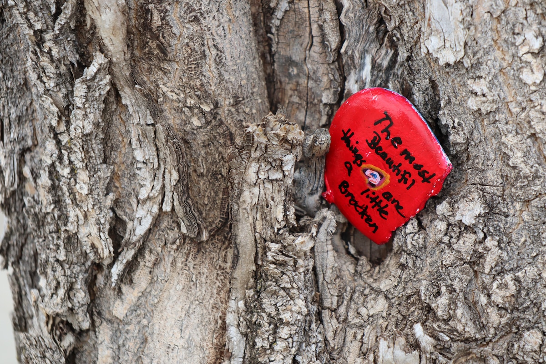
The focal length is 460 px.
> In this picture, how far from the camera is the red painted rock at pixel (381, 162)?
8.5 in
> For a two-finger grasp, how wide is the red painted rock at pixel (381, 162)?
2.3 in
